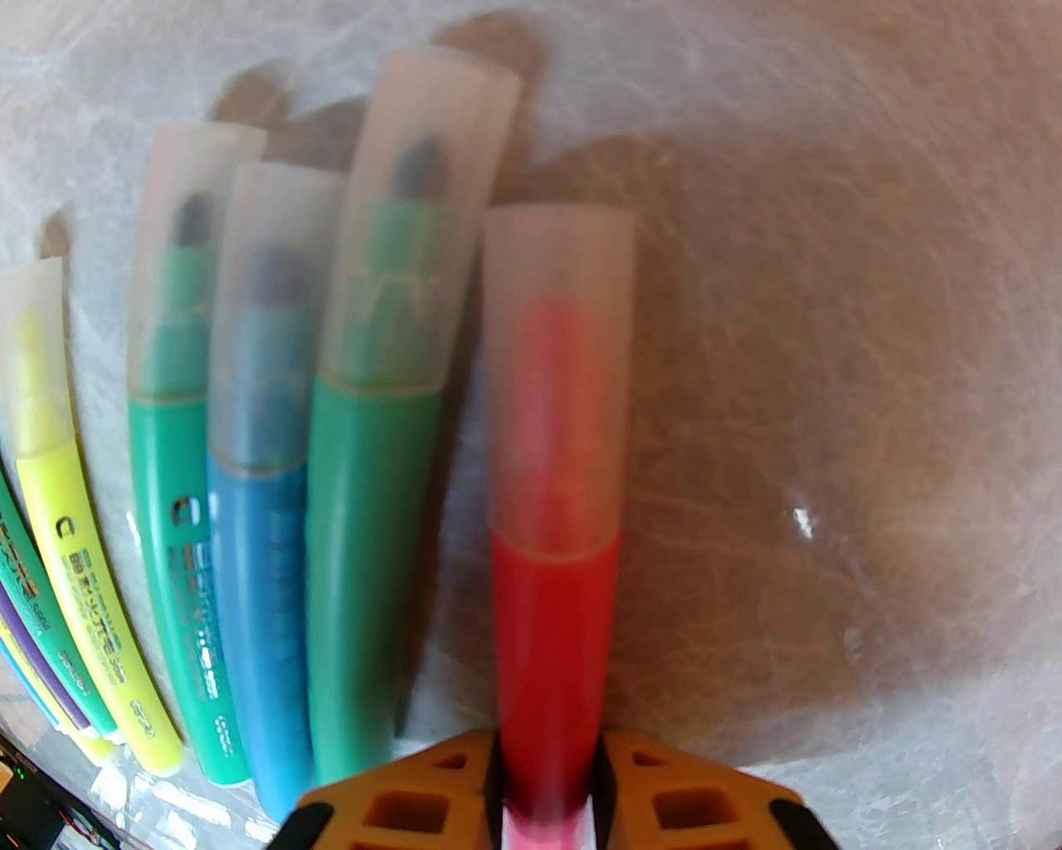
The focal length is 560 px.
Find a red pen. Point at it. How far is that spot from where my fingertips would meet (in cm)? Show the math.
Where the fingertips would meet: pixel (549, 733), depth ≈ 9.0 cm
Red pen: pixel (558, 264), depth ≈ 4.7 cm
Forward = object depth - fingertip depth = 4.7 - 9.0 = -4.3 cm
Right of the fingertips ≈ 0.0 cm
Down from the fingertips ≈ -6.6 cm
Distance = √(forward² + right² + down²) = √((-4.3)² + 0.0² + (-6.6)²) = 7.9 cm
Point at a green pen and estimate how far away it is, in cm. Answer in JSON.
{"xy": [440, 110], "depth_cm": 4.5}
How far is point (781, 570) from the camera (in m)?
0.070
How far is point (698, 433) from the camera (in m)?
0.064
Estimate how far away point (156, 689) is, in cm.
10.6
